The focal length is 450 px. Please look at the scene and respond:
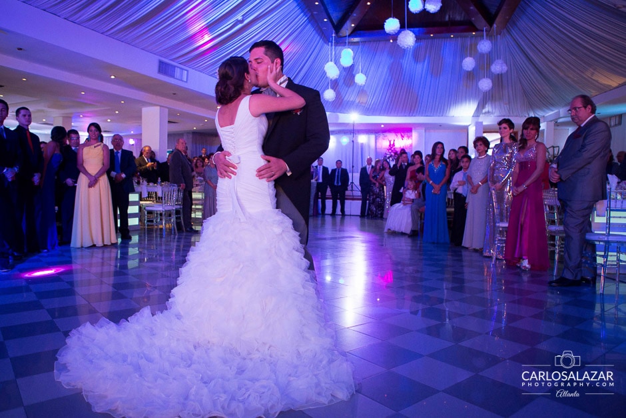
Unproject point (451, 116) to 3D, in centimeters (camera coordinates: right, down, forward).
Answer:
(560, -375, 1812)

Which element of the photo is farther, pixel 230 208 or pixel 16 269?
pixel 16 269

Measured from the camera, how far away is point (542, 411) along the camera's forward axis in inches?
70.6

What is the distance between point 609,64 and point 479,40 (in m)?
4.06

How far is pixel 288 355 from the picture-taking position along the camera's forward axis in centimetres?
198

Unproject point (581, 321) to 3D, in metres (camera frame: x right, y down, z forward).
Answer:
(1.85, 0.77, 3.09)

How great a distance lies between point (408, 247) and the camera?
709 cm

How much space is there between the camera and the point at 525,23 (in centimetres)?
1215

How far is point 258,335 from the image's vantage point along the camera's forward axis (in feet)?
6.72

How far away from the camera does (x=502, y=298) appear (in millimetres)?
3725

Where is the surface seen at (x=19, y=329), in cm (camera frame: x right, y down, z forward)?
(-179, 74, 273)

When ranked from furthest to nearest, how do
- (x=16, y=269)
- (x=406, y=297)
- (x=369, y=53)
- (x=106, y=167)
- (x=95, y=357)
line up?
(x=369, y=53), (x=106, y=167), (x=16, y=269), (x=406, y=297), (x=95, y=357)

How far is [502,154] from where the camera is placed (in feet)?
18.5

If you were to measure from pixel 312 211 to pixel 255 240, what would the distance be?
13.0 metres

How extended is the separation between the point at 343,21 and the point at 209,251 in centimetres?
1215

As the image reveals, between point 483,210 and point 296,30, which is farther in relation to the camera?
point 296,30

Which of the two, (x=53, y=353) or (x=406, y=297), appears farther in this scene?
(x=406, y=297)

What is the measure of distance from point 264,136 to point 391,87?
50.7ft

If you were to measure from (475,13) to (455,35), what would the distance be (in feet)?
8.21

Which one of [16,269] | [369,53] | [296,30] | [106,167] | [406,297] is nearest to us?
[406,297]

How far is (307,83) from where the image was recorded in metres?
15.1

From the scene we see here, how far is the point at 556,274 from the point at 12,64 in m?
10.5

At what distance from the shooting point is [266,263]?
6.97ft
